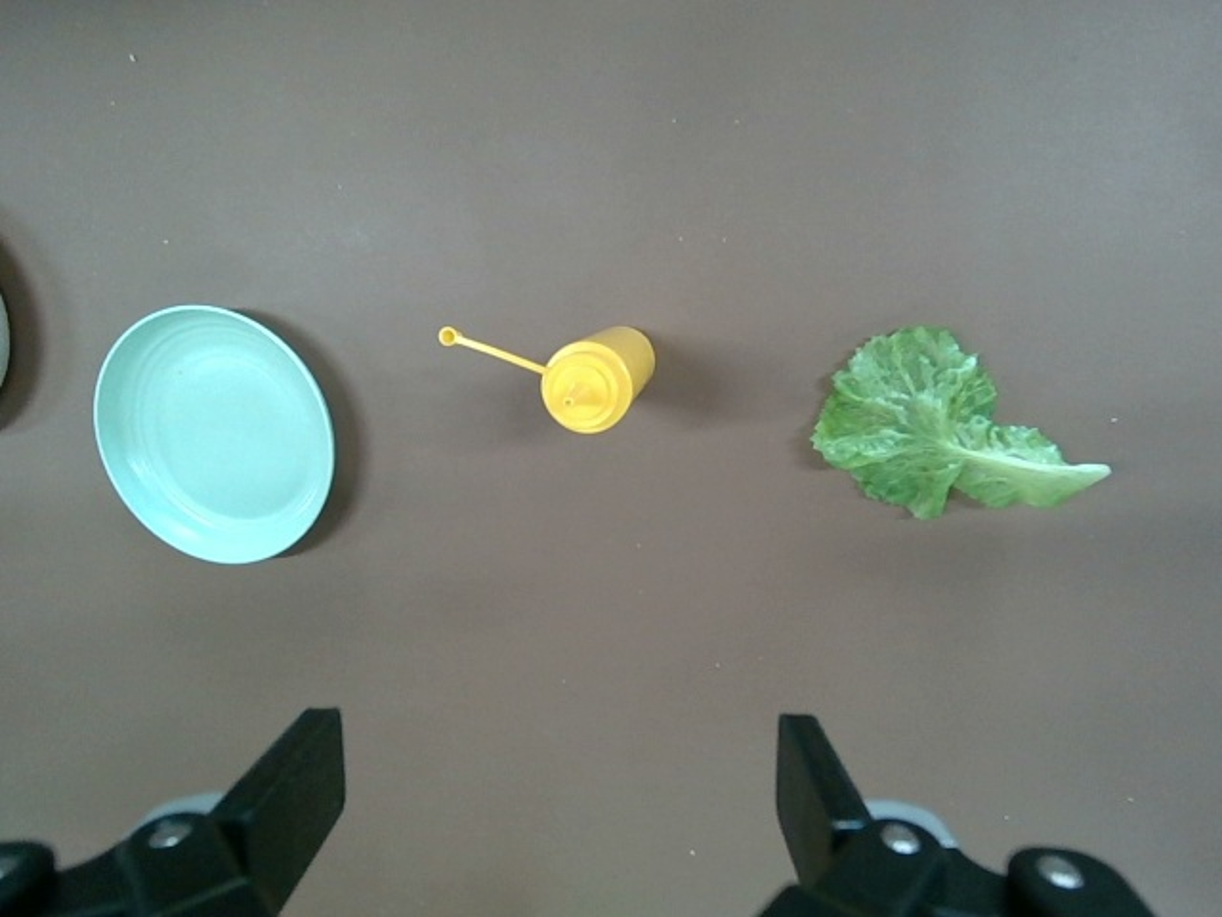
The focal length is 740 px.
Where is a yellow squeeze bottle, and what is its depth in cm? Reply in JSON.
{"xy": [596, 373], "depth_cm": 36.9}
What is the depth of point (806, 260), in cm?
48.1
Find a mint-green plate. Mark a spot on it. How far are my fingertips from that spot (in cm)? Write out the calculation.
Where the fingertips would meet: at (567, 730), depth ≈ 16.4 cm
Mint-green plate: at (210, 411), depth ≈ 56.8 cm
Ahead = object depth - fingertip depth = 56.8 - 16.4 = 40.4 cm
Right of the fingertips ≈ -30.2 cm
Down from the fingertips ≈ -9.9 cm
Total distance = sqrt(ahead^2 + right^2 + down^2) = sqrt(40.4^2 + (-30.2)^2 + (-9.9)^2) = 51.4 cm
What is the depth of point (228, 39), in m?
0.507
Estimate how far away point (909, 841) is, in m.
0.102
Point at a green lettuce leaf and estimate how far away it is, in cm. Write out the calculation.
Location: (905, 425)
Edge pixels: (903, 505), (995, 396)
Apparent span = sqrt((995 - 903)^2 + (505 - 396)^2) = 143 px
True span ≈ 9.3 cm
Depth = focal length * true span / apparent span = 740 * 9.3 / 143 = 48.1 cm
